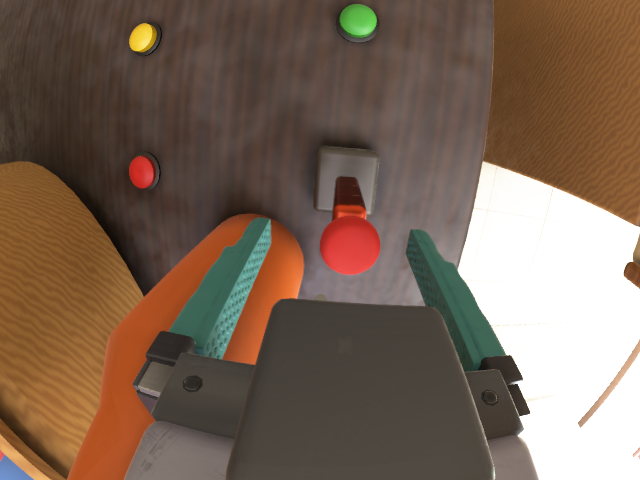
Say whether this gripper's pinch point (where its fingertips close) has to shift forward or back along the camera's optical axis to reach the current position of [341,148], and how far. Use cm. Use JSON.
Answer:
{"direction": "forward", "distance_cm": 7.5}

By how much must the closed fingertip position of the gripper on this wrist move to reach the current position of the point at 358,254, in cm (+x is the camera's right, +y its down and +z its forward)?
(0.4, 0.8, -4.9)

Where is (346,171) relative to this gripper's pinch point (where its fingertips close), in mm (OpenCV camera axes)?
(11, -57, 78)

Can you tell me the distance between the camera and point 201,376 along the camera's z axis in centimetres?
5.6

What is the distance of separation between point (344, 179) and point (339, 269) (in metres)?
0.11

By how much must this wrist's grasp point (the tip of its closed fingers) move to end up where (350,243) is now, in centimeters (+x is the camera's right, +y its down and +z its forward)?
(0.1, 0.4, -5.0)

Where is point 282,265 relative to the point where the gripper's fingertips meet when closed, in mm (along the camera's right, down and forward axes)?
(-42, 23, 68)

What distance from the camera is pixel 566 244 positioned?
115.9 centimetres

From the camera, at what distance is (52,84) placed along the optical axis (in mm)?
233

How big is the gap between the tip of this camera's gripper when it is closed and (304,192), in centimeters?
12.0

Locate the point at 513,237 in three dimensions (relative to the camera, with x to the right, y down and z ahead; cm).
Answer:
(92.7, -1.2, 117.4)

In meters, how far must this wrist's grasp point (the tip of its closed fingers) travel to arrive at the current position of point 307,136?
0.13

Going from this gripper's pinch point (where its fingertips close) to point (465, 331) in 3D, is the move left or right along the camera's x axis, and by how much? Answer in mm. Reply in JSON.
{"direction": "right", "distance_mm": 38}

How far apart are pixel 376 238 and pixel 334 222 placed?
19 mm

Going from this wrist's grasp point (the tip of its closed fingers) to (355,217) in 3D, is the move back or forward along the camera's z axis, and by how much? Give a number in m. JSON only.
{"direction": "back", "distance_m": 0.049}

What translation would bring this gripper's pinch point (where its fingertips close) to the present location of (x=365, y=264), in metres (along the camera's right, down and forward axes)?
(0.008, 0.013, -0.047)

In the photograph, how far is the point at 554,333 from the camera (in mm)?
1373

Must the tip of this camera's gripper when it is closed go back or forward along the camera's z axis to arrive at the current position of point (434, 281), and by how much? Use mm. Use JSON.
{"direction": "back", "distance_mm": 50}

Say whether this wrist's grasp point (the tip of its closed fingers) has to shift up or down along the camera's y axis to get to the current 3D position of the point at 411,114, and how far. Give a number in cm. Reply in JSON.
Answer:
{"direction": "up", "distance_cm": 11.3}
